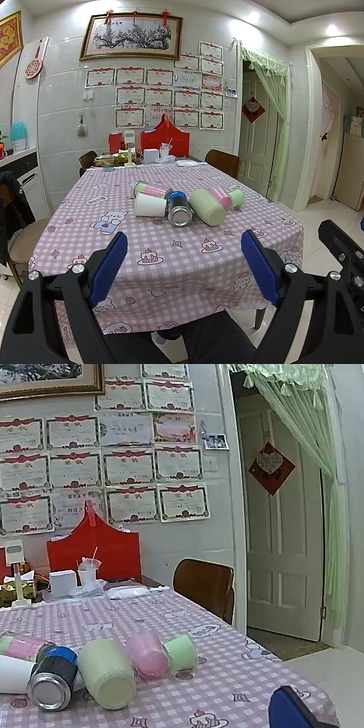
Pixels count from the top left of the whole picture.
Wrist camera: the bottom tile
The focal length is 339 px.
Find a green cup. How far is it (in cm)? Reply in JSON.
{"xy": [107, 681], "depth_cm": 44.6}
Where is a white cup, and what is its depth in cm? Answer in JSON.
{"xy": [5, 673], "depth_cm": 50.2}
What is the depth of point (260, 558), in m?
2.630
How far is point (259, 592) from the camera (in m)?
2.701
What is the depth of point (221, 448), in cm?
173.5
